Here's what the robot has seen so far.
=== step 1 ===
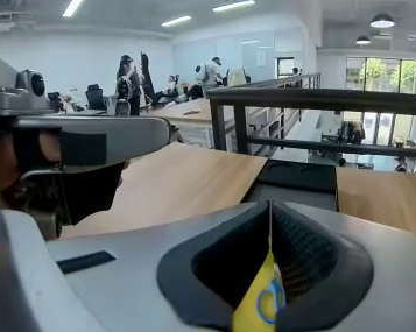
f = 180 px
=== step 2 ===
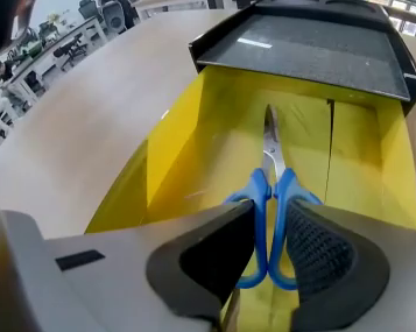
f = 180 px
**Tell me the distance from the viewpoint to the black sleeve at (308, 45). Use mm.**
The black sleeve at (308, 45) has a depth from the camera of 125mm.

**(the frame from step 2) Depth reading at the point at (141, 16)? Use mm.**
The point at (141, 16) appears at a camera distance of 1177mm.

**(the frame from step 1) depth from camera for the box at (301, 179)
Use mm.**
In camera coordinates, the box at (301, 179) has a depth of 385mm.

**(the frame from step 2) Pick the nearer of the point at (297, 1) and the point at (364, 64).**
Of the point at (297, 1) and the point at (364, 64), the lower depth value goes to the point at (364, 64).

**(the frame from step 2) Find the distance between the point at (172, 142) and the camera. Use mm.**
The point at (172, 142) appears at a camera distance of 175mm.

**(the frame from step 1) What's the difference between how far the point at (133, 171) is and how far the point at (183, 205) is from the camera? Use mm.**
The point at (133, 171) is more remote from the camera than the point at (183, 205) by 202mm.

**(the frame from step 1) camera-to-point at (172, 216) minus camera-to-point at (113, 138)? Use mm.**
The distance from the camera to the point at (172, 216) exceeds that to the point at (113, 138) by 365mm.

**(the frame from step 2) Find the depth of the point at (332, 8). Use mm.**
From where the picture was taken, the point at (332, 8) is about 129mm away.

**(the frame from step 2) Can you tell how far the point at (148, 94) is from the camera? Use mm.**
The point at (148, 94) is at a depth of 257mm.

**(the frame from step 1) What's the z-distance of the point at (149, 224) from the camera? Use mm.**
The point at (149, 224) is at a depth of 461mm.

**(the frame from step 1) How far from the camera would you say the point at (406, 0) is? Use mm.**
The range from the camera to the point at (406, 0) is 1116mm.

